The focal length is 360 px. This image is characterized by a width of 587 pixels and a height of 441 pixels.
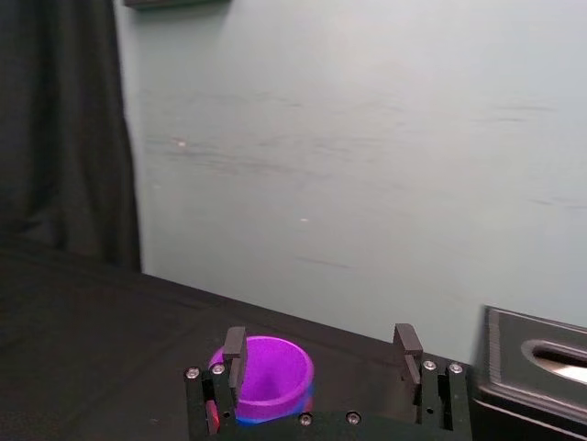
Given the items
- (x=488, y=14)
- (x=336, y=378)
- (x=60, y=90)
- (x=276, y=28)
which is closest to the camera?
(x=336, y=378)

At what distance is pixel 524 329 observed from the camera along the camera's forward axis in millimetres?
295

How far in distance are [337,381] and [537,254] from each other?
447 millimetres

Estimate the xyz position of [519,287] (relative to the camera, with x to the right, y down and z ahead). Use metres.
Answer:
(0.390, 0.106, 0.627)

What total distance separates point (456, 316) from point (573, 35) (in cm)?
48.7

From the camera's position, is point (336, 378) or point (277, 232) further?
point (277, 232)

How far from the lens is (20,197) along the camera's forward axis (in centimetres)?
76.1

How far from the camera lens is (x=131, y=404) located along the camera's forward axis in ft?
1.071

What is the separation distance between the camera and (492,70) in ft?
1.856

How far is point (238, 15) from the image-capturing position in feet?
2.338

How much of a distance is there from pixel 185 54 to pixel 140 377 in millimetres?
678

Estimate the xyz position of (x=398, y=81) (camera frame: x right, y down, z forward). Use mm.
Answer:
(177, -252, 626)

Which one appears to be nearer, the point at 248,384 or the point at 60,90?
the point at 248,384

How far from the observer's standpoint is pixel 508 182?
595 mm

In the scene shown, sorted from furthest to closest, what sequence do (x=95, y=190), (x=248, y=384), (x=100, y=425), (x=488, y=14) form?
1. (x=95, y=190)
2. (x=488, y=14)
3. (x=100, y=425)
4. (x=248, y=384)

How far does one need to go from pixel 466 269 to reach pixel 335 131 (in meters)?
0.353

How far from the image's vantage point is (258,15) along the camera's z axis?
2.285 feet

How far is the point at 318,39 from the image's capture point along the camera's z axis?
66.2cm

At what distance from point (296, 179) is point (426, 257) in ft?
0.979

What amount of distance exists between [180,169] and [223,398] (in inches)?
31.23

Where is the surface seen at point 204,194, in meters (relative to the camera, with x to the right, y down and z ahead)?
(-0.218, -0.076, 0.856)

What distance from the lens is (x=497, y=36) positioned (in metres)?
0.552

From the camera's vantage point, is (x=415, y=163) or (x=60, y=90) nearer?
(x=415, y=163)
